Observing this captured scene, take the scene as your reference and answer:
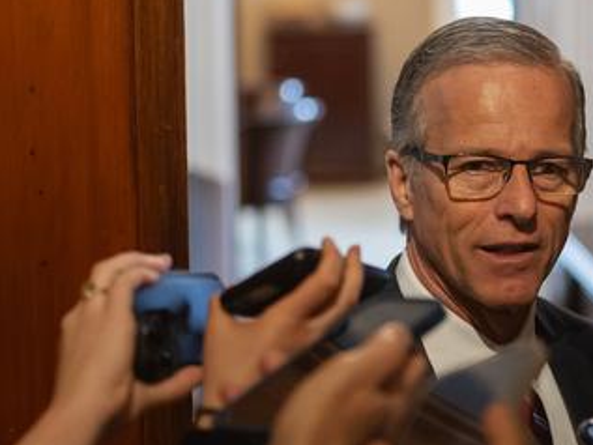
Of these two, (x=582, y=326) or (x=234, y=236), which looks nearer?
(x=582, y=326)

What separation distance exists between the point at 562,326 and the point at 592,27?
4.68 meters

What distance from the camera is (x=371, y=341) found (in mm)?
998

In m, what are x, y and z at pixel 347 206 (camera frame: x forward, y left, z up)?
(11.75, -0.35, 0.11)

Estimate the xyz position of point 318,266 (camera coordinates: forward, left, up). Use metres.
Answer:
(1.15, -0.02, -0.03)

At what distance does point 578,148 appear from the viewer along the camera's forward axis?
5.89 ft

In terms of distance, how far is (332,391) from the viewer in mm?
962

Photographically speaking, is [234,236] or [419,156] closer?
[419,156]

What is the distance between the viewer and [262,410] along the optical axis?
1.02 metres

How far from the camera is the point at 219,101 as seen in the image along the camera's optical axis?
4972mm

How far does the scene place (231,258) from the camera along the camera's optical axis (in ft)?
16.3

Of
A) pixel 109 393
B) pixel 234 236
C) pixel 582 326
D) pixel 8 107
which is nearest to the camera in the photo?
pixel 109 393

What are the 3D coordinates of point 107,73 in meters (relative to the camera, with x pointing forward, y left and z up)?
(1.60, 0.17, 0.14)

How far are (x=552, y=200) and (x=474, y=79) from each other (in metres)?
0.15

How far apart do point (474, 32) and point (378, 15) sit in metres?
12.3

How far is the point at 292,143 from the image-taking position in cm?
926

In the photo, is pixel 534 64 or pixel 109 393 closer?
pixel 109 393

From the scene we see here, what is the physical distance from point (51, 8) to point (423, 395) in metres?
0.72

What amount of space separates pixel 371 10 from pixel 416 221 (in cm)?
1231

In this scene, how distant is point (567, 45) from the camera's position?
6.41 meters

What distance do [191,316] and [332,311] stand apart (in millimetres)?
106

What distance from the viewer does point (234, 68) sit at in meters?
5.35

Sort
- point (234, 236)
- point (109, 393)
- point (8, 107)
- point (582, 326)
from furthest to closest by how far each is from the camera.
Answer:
point (234, 236) → point (582, 326) → point (8, 107) → point (109, 393)
